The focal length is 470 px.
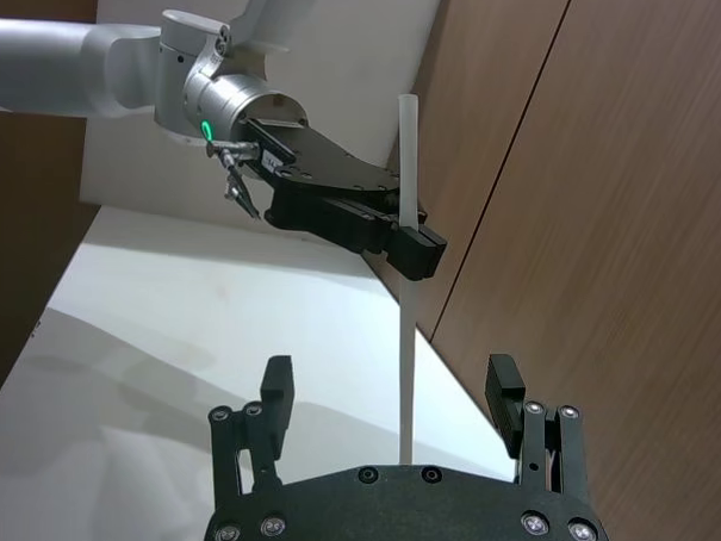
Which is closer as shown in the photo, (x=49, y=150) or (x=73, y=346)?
(x=73, y=346)

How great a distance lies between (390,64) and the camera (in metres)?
0.83

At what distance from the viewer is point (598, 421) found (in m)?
0.43

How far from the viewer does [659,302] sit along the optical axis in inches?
15.46

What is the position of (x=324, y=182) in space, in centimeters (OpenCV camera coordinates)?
(-1.5, -3.8, 20.3)

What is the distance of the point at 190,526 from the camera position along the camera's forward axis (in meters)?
0.34

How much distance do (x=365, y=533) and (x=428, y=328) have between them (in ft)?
2.08

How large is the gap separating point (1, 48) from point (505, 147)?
51.7 cm

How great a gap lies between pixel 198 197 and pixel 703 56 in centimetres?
76.0

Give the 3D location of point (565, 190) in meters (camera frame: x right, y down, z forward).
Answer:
(0.220, -0.087, 0.502)

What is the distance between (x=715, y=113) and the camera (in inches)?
14.49

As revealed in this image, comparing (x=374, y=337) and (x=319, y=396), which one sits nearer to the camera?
(x=319, y=396)

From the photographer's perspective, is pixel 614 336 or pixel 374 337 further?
pixel 374 337

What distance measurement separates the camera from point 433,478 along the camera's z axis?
0.12 m

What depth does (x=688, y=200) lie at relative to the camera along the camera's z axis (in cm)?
38.1

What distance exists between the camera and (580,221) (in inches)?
18.85

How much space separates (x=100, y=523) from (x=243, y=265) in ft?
1.51

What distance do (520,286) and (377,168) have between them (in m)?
0.36

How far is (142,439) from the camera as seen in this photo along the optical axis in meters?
0.40

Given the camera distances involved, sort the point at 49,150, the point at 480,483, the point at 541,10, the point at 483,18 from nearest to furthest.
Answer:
1. the point at 480,483
2. the point at 541,10
3. the point at 483,18
4. the point at 49,150

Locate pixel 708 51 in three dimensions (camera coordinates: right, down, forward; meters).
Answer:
(0.284, -0.179, 0.379)

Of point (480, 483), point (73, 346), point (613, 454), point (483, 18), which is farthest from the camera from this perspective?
point (483, 18)

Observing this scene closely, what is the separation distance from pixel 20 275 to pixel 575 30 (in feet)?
3.07
